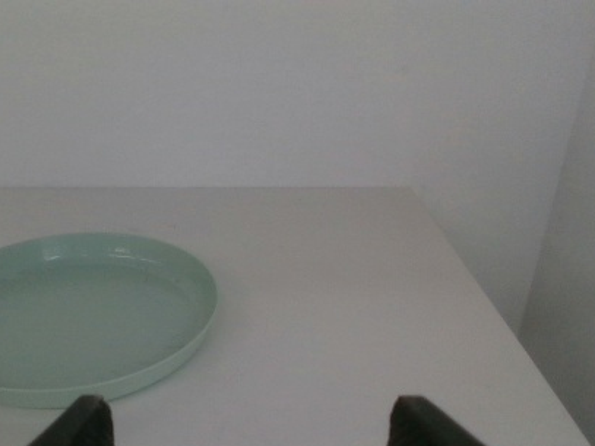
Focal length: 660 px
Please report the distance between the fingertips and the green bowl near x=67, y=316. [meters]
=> 0.345
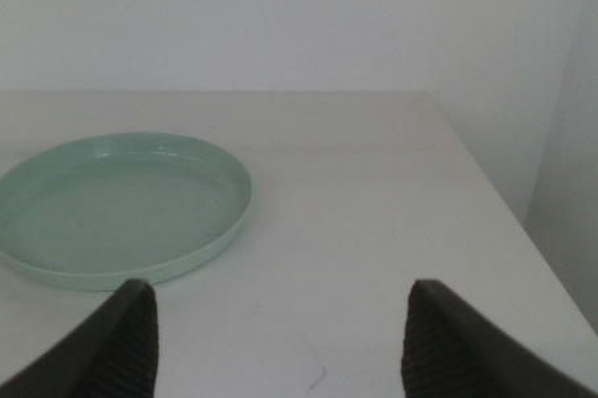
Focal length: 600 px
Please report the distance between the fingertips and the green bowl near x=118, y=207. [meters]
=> 0.346
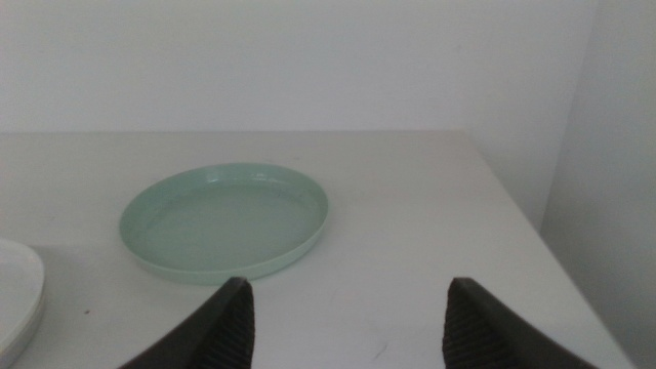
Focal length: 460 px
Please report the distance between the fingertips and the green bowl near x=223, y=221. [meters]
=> 0.345
